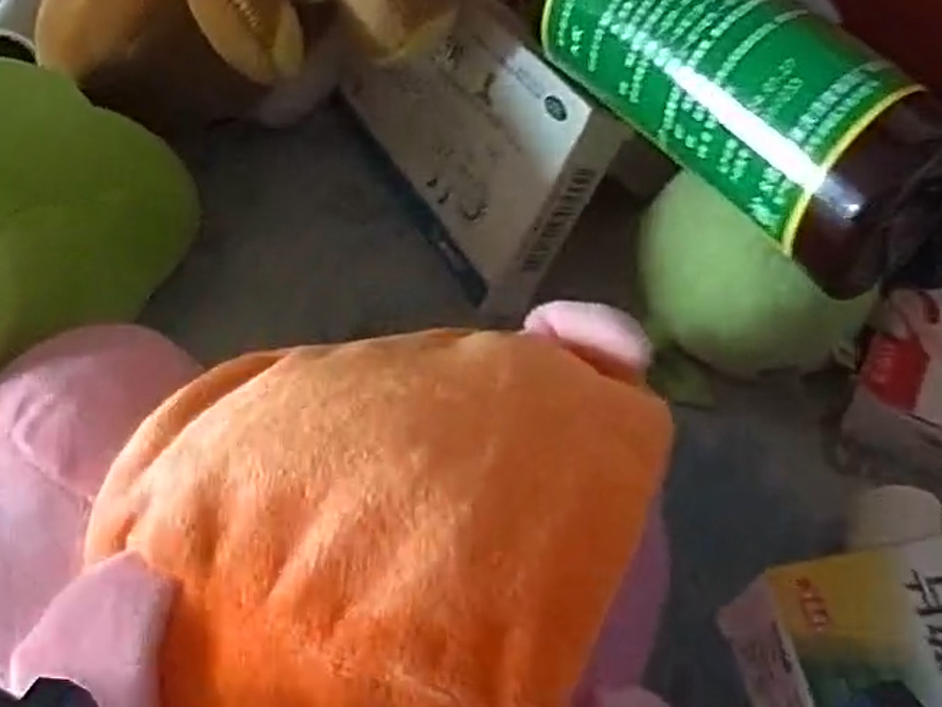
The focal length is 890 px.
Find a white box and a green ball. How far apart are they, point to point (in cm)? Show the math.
White box: pixel (491, 143), depth ~ 23.5 cm
Green ball: pixel (723, 293), depth ~ 20.8 cm
Gap across the image ~ 7.2 cm
Depth gap = 23.5 - 20.8 = 2.7 cm
Straight-line distance = sqrt(gap across the image**2 + depth gap**2) = sqrt(7.2**2 + 2.7**2) = 7.7 cm
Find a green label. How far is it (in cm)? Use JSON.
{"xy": [723, 71], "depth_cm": 16.7}
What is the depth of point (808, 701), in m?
0.132
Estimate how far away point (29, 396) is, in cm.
17.5
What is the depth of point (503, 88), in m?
0.228
